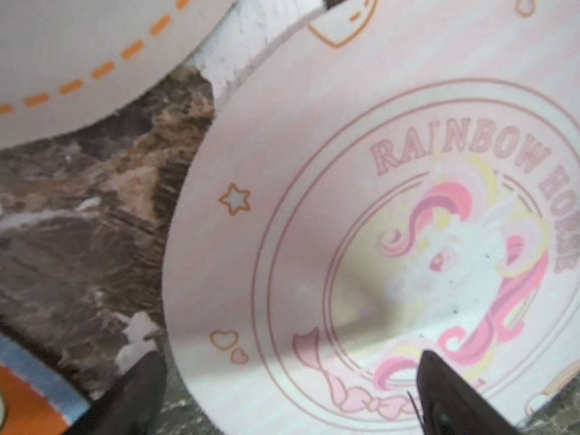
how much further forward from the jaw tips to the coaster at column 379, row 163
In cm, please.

Approx. 2 centimeters.

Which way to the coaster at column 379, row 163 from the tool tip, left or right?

Right.

